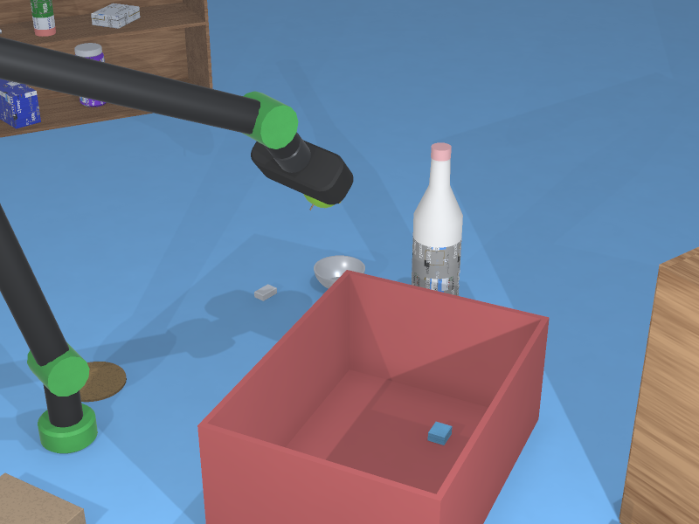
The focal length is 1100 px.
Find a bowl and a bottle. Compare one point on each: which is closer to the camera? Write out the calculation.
Bowl: at (335, 267), depth ≈ 190.1 cm
Bottle: at (438, 230), depth ≈ 166.9 cm
Comparison: 166.9 < 190.1
Closer: bottle
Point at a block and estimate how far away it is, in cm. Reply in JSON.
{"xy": [439, 433], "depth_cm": 149.7}
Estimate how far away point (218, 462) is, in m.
1.28
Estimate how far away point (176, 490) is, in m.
1.43
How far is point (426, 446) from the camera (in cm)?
149.8
